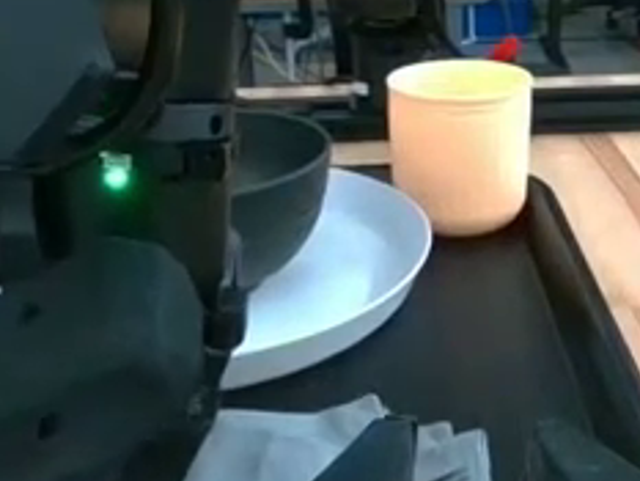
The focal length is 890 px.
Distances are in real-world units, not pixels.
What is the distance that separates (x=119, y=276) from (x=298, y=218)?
0.812ft

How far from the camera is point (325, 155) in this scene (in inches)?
17.79

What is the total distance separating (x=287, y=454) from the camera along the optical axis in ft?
1.105

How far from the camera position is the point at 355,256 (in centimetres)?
50.4

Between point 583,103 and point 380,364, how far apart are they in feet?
1.405

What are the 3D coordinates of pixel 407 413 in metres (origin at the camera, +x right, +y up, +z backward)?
(0.038, -0.075, -0.382)

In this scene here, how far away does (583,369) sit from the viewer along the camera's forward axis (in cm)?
39.6

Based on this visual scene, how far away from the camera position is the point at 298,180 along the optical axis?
43.2 cm

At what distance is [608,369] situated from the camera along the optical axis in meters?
0.374

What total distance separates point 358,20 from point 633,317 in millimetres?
351

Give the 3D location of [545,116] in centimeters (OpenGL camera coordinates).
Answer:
(18.6, 10.1, -73.5)

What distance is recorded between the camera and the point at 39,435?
20.6cm

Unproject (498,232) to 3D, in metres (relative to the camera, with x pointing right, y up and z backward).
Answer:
(0.110, 0.005, -0.544)

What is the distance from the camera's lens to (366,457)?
0.092 m

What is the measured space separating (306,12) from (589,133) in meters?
0.960

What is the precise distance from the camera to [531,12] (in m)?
4.271
